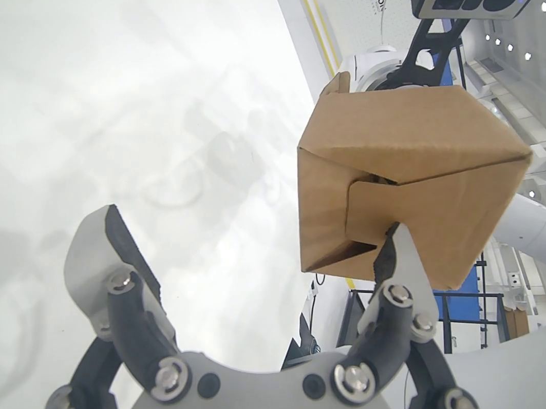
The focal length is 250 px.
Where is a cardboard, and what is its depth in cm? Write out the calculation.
Pixel: (426, 158)
Endpoints: (297, 168), (512, 196)
Size in the image = √((512 - 297)² + (196 - 168)²) = 217 px
Real size ≈ 8.4 cm
Depth = focal length · real size / size in the image = 250 · 8.4 / 217 = 9.7 cm
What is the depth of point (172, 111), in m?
0.29
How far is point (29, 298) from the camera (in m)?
0.16
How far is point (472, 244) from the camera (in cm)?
10.8
